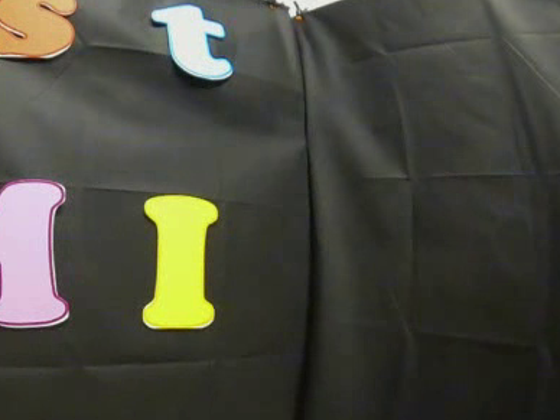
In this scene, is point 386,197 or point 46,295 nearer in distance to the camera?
point 46,295

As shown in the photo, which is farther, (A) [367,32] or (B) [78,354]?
(A) [367,32]

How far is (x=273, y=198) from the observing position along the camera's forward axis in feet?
3.937

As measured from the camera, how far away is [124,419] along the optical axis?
0.785 m

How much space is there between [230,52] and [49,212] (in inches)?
30.58

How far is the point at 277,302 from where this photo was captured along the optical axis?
1.120 m

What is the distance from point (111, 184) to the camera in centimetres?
89.8

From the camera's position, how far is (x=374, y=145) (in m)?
1.263

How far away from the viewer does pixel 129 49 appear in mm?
1035

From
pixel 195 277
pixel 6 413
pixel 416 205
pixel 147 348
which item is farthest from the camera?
pixel 416 205

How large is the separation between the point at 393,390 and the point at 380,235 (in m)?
0.420

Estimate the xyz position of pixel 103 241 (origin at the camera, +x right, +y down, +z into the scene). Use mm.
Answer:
(-341, 66, 850)

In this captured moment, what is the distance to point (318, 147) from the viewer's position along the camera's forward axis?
137.1 centimetres

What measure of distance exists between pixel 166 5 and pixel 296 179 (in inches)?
25.98

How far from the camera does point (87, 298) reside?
0.798m

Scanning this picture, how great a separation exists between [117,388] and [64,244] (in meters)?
0.341

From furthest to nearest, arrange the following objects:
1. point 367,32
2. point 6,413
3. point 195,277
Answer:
1. point 367,32
2. point 195,277
3. point 6,413

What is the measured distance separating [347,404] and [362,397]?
1.89 inches

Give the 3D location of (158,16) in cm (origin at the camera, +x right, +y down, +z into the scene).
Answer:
(-26.0, -61.3, 113.6)

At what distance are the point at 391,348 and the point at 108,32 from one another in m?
1.072

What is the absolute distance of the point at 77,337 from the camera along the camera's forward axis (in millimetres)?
765

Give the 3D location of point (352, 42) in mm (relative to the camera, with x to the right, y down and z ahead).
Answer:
(288, -624, 1411)

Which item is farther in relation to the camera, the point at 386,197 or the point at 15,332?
the point at 386,197
